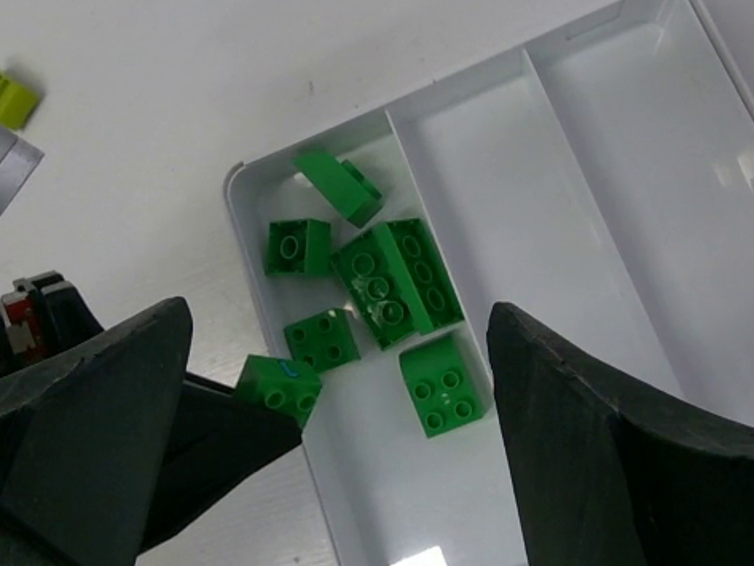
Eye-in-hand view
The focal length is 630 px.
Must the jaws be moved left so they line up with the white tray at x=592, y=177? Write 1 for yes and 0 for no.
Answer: 0
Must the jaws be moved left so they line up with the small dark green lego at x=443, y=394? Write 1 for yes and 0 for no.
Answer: 0
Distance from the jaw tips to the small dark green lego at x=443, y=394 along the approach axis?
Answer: roughly 6.6 centimeters
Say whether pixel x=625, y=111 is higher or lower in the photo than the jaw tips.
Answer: higher
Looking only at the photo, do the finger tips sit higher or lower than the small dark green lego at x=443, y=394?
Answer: higher
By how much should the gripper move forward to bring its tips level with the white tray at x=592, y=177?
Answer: roughly 16.4 centimeters
